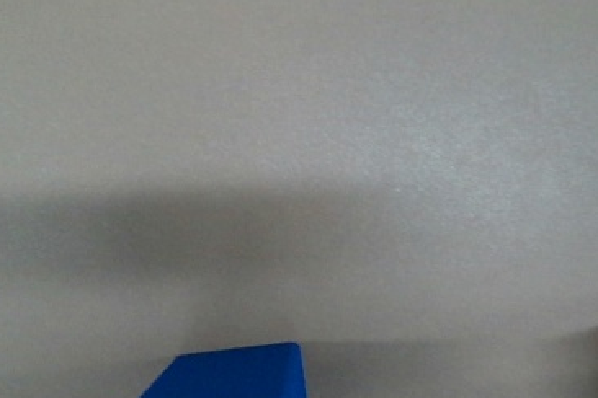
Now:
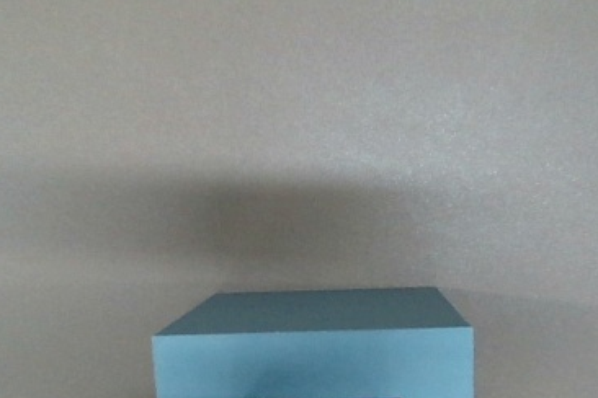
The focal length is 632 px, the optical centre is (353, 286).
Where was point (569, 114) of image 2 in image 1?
out of view
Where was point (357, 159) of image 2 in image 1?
out of view
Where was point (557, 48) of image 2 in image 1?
out of view
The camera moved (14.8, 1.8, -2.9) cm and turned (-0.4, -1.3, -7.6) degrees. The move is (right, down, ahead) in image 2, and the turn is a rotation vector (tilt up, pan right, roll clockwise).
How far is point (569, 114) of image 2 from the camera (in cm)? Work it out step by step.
Same point in image 1: out of view, so can't triangulate
Depth ~ 24.7 cm
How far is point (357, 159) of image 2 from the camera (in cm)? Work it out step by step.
Same point in image 1: out of view, so can't triangulate
Depth ~ 24.9 cm
